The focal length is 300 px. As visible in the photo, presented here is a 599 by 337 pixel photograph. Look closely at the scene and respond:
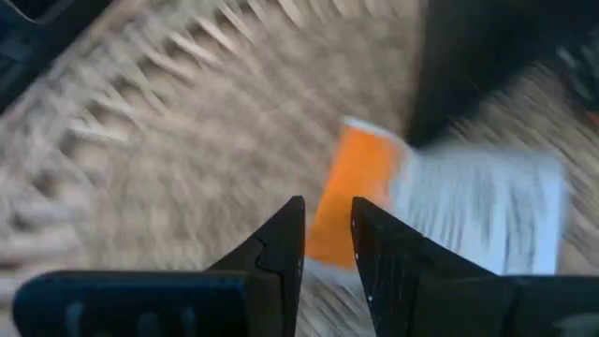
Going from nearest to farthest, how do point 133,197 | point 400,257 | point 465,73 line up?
point 400,257 → point 465,73 → point 133,197

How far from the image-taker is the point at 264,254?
0.218 ft

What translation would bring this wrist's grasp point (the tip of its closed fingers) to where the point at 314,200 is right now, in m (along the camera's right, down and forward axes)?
(-0.004, -0.004, 0.018)

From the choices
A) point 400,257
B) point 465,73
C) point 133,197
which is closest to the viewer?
point 400,257

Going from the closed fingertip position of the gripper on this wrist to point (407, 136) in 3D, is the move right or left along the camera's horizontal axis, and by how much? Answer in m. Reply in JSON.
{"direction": "right", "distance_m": 0.036}

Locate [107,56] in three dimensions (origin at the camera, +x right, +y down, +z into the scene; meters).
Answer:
(-0.108, -0.063, 0.170)

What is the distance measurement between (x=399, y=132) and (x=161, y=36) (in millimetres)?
141

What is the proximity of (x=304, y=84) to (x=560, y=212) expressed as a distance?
118mm

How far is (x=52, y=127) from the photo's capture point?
0.152 metres

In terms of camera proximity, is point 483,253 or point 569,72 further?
point 569,72

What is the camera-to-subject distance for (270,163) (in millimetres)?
135

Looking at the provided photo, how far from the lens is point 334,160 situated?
0.133m

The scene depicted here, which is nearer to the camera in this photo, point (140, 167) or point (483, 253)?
point (483, 253)

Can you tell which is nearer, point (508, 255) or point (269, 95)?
point (508, 255)

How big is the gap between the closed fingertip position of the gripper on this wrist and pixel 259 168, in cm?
4.1

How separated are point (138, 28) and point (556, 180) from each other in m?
0.223

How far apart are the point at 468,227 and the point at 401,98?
0.061 metres

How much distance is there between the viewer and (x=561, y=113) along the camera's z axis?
0.420 ft

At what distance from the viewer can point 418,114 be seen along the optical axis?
12.5cm

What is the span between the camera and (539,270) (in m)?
0.109

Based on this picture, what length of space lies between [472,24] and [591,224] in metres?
0.085

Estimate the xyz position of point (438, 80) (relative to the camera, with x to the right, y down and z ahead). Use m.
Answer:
(0.054, -0.033, 0.115)

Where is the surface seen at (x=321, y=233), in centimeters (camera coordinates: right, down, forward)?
(0.9, 2.7, 12.1)

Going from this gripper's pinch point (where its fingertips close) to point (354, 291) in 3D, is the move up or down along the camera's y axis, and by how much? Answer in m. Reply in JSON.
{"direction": "down", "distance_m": 0.027}

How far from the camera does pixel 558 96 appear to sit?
131mm

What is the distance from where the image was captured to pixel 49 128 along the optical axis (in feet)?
0.498

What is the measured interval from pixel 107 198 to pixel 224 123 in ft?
0.198
